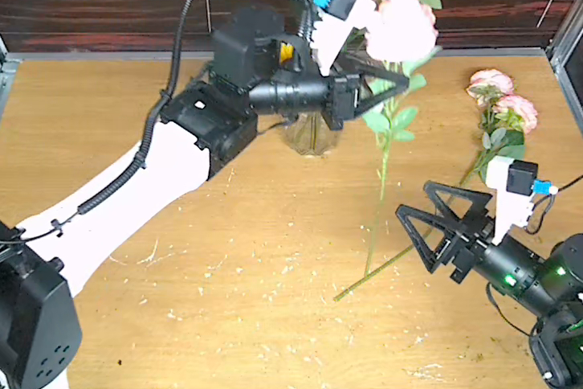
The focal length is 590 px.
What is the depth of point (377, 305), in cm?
89.8
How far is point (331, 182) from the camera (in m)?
1.041
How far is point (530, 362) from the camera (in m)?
0.845
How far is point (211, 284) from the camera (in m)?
0.919
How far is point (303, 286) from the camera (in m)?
0.917
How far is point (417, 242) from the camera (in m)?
0.669
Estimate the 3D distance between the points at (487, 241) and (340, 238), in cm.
35.4
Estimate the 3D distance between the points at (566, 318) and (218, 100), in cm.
40.8
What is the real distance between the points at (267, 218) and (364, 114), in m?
0.381
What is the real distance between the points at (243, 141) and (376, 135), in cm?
18.2
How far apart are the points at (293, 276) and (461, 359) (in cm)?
26.7
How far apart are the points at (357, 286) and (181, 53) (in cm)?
48.4
